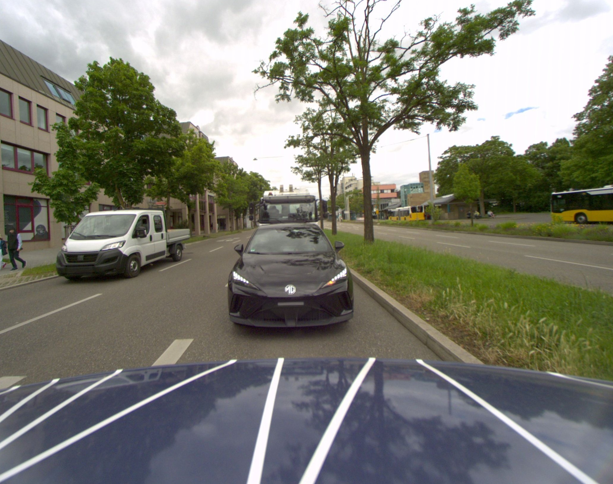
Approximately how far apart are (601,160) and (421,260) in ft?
93.7

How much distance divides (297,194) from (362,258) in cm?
423

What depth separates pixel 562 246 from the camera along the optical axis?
1435 centimetres

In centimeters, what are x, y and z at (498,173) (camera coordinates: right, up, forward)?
(2780, 1021, 4194)

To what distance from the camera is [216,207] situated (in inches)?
1722

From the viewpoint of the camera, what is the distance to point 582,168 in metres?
26.9

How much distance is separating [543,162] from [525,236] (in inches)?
2170

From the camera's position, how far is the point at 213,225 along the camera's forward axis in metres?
48.0

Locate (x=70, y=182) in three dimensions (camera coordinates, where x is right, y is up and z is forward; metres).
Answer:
(-10.01, 2.47, 10.28)

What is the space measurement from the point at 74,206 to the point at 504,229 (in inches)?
1026

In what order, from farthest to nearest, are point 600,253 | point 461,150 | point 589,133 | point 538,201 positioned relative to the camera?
point 538,201
point 461,150
point 589,133
point 600,253

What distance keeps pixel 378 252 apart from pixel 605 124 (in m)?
30.8

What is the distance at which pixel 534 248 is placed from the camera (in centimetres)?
1360

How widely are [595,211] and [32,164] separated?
4202 cm

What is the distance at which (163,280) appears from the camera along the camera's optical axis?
8006mm

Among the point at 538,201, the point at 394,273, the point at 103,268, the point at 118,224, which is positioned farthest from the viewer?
the point at 538,201

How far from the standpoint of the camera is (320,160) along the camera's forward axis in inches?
795

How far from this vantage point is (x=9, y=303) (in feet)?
18.7

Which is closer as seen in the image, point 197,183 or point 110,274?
point 110,274

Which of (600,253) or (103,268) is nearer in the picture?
(103,268)

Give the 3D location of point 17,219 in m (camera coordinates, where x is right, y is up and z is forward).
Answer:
(-18.67, 1.44, 15.53)

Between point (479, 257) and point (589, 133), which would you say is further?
point (589, 133)

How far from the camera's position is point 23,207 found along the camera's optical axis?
52.1 feet
